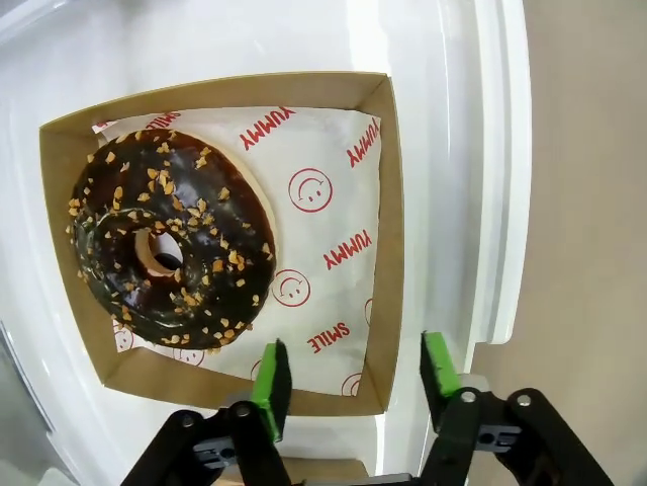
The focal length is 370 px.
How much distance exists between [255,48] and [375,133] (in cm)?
5.9

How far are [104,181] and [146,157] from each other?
0.77 inches

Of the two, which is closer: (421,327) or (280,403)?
(280,403)

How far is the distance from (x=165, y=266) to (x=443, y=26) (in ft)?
0.506

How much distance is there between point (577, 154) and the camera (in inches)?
5.41

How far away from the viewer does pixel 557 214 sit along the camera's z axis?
0.147 m

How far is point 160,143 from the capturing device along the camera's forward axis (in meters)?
0.114

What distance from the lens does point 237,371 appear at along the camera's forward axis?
0.170m

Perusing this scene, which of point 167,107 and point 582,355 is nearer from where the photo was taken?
point 167,107

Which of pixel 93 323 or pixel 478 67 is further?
pixel 93 323

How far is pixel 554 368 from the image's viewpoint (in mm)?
175

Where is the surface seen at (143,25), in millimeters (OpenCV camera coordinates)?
(-78, -96, 126)

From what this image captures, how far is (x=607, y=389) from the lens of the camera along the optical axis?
180mm

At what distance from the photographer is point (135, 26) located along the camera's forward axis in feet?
0.413

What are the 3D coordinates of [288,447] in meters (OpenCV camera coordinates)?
(-0.020, 0.119, 0.197)

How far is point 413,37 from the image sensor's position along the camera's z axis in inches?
4.86

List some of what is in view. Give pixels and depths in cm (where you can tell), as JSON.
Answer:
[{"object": "paper", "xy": [324, 203], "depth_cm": 14.8}, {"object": "chocolate donut", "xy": [167, 238]}, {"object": "cardboard box", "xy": [389, 203], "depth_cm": 13.1}]

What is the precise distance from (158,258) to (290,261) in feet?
0.198
